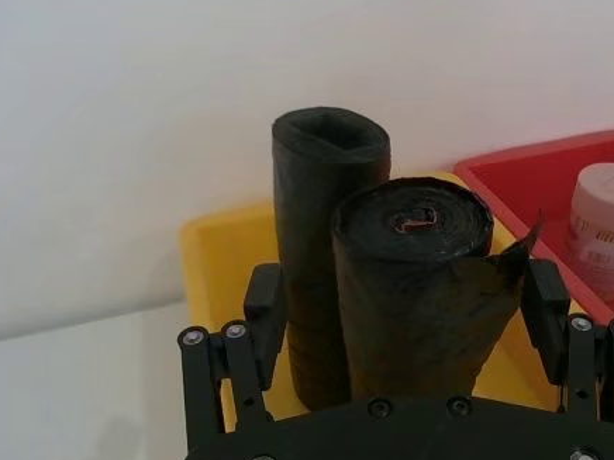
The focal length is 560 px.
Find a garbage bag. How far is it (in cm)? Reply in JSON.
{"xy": [428, 304], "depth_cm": 15.7}
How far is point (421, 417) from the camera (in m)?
0.115
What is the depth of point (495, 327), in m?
0.177
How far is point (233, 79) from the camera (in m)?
0.301
